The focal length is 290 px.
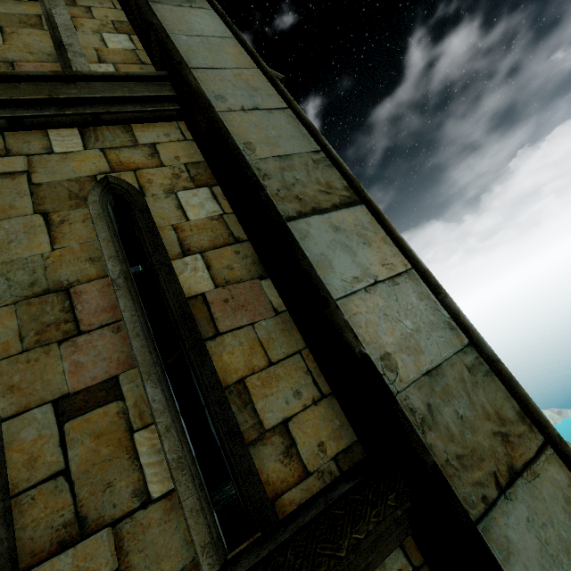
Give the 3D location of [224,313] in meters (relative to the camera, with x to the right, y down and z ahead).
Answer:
(-0.41, 0.19, 1.90)

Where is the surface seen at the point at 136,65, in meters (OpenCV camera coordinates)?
(-1.59, -2.33, 3.03)

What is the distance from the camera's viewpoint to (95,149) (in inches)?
91.7

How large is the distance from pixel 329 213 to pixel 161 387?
4.73 ft

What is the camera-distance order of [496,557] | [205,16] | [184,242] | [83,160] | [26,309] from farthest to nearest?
1. [205,16]
2. [83,160]
3. [184,242]
4. [26,309]
5. [496,557]

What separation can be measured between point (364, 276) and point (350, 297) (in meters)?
0.19

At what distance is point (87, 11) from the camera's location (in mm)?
3326

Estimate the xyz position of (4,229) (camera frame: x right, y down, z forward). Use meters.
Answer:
(-1.80, -0.36, 1.82)

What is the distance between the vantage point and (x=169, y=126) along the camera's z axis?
269cm

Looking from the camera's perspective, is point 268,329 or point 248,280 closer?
point 268,329

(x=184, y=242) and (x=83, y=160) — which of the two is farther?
(x=83, y=160)

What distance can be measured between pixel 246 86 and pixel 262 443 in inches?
104

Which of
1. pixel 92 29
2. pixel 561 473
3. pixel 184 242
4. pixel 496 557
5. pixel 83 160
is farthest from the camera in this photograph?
pixel 92 29

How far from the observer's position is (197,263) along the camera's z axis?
2039mm

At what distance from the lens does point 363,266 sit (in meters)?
1.69

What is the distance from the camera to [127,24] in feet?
11.1

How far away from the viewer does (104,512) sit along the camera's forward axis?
51.1 inches

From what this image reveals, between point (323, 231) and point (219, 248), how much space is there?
0.83m

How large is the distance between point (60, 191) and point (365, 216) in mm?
2175

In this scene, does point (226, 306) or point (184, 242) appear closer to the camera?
point (226, 306)

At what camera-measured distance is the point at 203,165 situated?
254cm

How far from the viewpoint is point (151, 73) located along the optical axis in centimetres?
268

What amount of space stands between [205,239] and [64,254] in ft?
2.92
